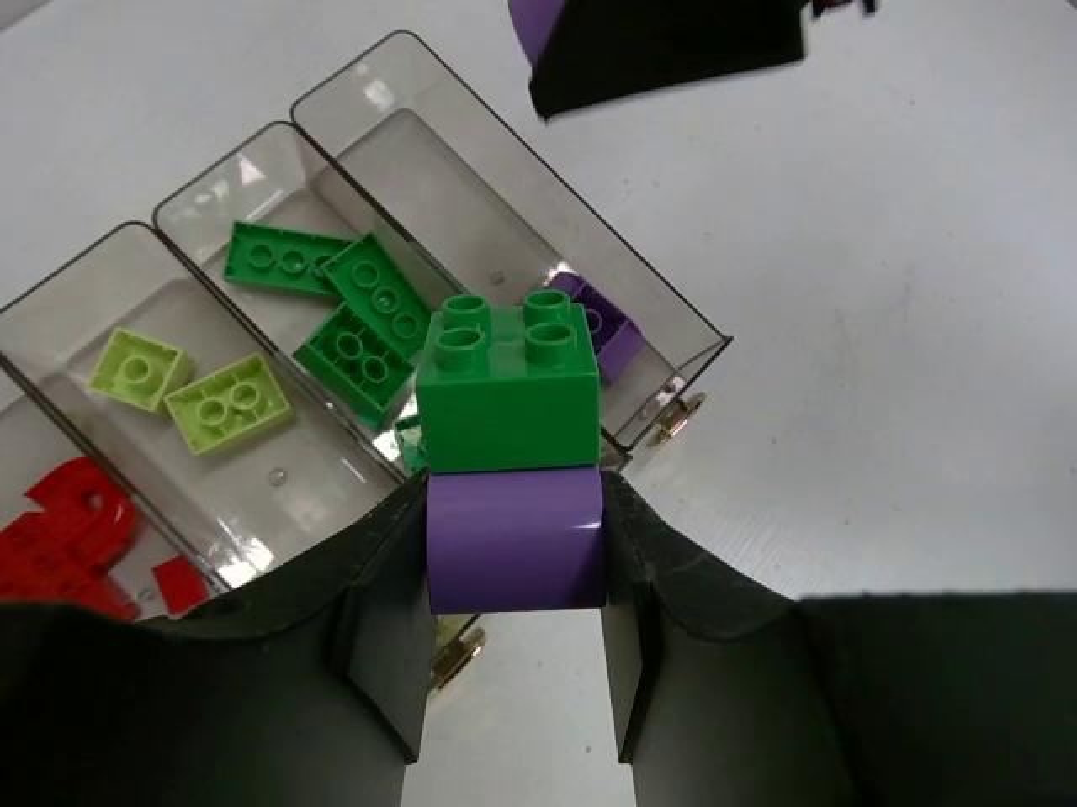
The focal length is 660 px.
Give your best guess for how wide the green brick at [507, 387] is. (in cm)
3.2 cm.
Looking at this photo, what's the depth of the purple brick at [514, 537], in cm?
11.6 cm.
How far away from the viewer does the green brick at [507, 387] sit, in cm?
11.5 cm.
